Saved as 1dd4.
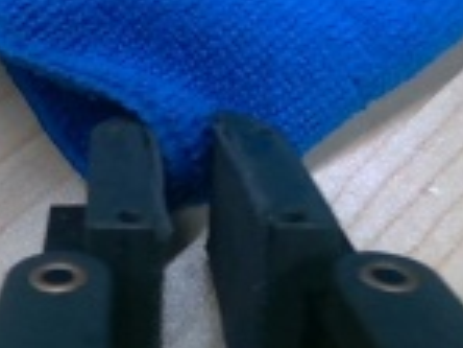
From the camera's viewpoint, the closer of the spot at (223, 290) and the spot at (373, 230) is the spot at (223, 290).
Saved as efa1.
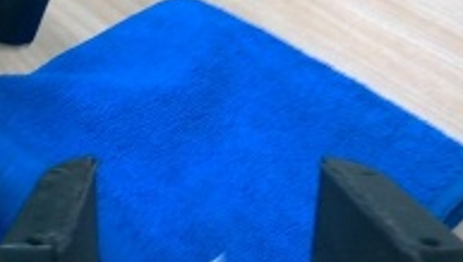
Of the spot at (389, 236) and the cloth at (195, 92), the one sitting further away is the cloth at (195, 92).
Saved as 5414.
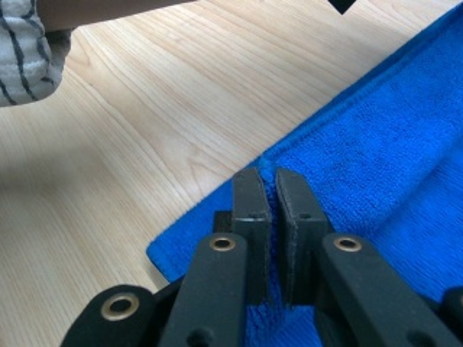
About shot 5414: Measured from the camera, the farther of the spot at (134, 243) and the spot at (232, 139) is the spot at (232, 139).
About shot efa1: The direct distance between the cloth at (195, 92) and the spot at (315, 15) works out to 85 mm.
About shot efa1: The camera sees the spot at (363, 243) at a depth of 85 mm.
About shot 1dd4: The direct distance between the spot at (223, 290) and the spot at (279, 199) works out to 19 mm.
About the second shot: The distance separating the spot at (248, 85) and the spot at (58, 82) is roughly 74 mm.
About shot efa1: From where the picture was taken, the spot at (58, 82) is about 201 mm away.
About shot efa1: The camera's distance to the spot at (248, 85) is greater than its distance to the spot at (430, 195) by 47 mm.
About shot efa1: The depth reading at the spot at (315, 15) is 253 mm.
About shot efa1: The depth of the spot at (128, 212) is 168 mm.
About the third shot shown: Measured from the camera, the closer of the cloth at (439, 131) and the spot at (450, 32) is the cloth at (439, 131).
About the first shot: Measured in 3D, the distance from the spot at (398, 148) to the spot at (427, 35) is 21 mm.
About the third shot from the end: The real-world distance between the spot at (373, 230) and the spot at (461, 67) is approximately 37 mm.
